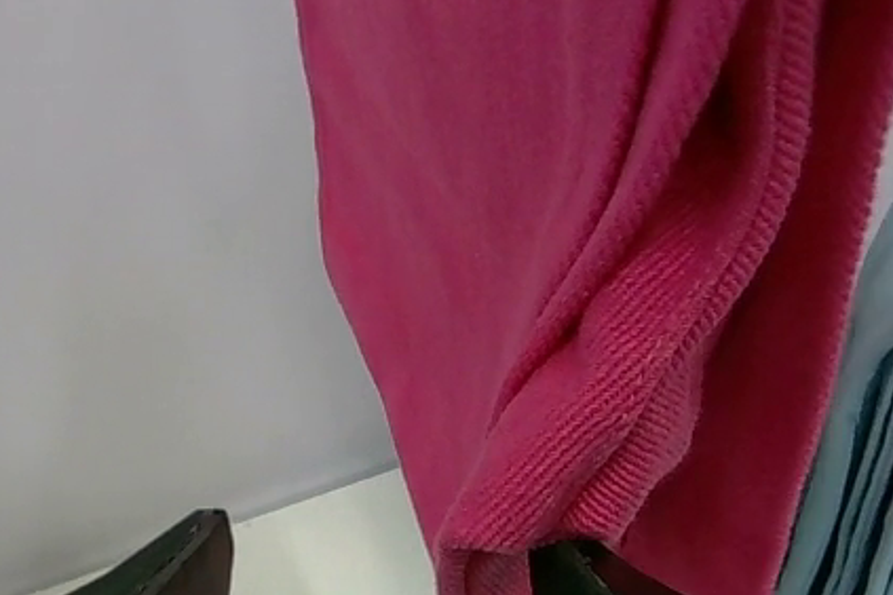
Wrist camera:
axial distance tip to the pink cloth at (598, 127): 2.1 cm
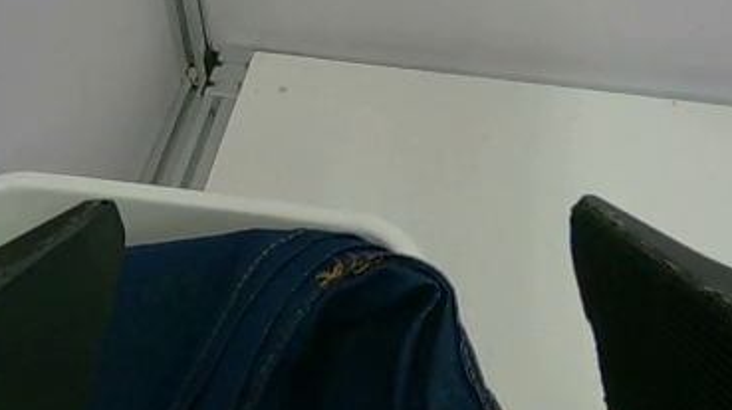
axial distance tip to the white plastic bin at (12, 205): 16.9 cm
